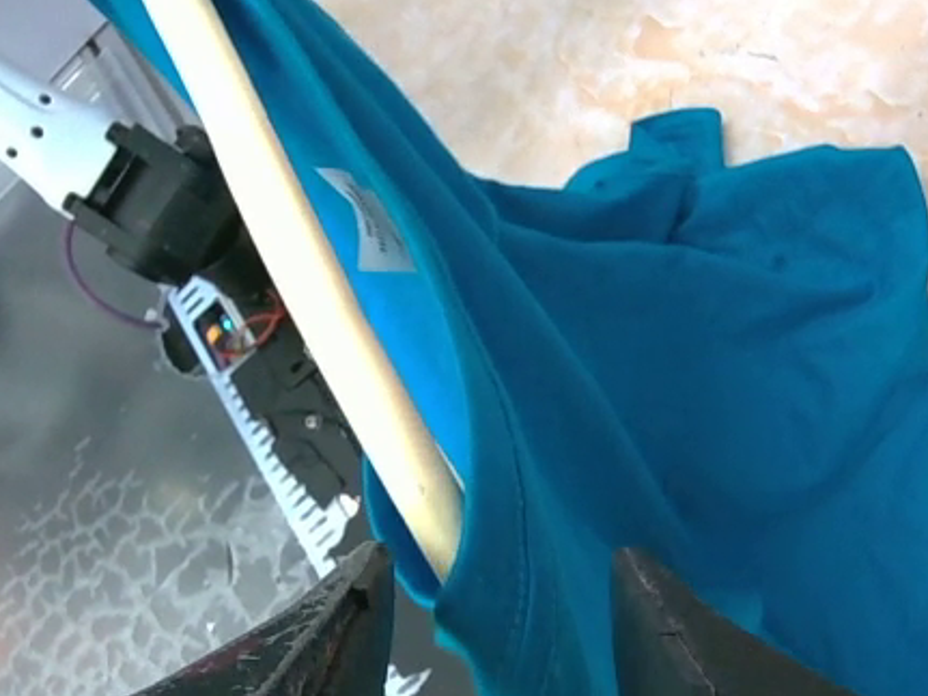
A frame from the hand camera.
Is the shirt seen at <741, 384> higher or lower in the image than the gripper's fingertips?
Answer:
higher
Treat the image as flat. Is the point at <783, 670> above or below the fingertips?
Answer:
below
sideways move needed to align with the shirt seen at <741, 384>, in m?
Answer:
right: 0.118 m
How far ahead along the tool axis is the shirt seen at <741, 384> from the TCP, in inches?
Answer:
8.8 in
